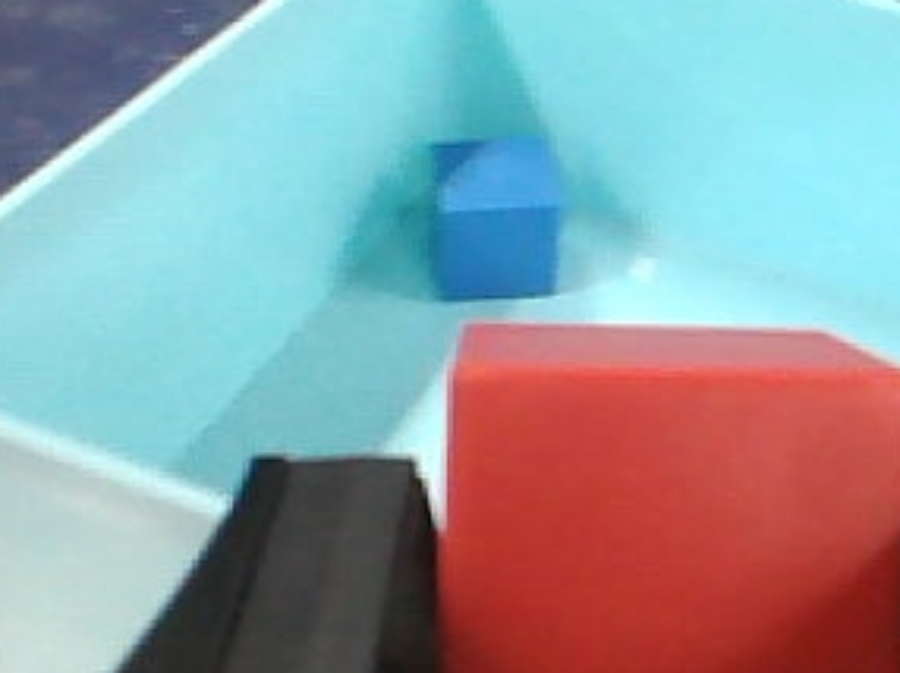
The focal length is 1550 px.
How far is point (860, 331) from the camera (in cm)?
45.8
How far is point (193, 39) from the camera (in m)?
0.568
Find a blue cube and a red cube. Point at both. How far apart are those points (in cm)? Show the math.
Blue cube: at (495, 234), depth ≈ 44.3 cm
Red cube: at (678, 501), depth ≈ 10.9 cm
Gap in the image plane ≈ 4.8 cm
Depth gap = 44.3 - 10.9 = 33.4 cm
Straight-line distance = sqrt(gap in the image plane^2 + depth gap^2) = sqrt(4.8^2 + 33.4^2) = 33.7 cm
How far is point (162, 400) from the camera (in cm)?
38.4
